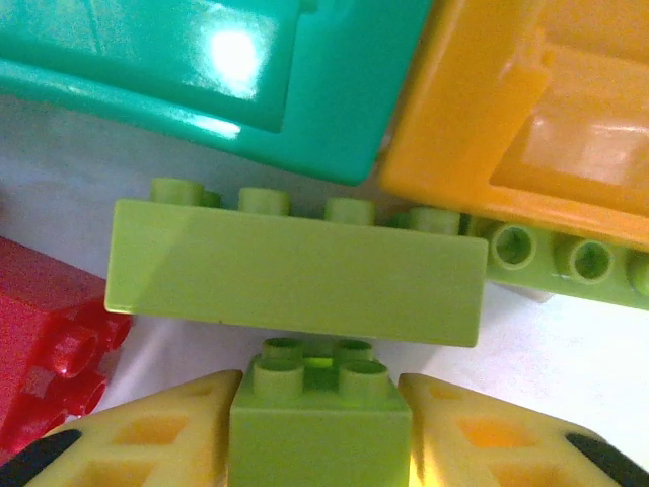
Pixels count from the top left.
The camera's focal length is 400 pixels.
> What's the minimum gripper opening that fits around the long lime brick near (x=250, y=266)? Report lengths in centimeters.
The long lime brick near (x=250, y=266): about 2 centimeters.
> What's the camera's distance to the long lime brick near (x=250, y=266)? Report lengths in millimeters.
Maybe 67 millimeters.
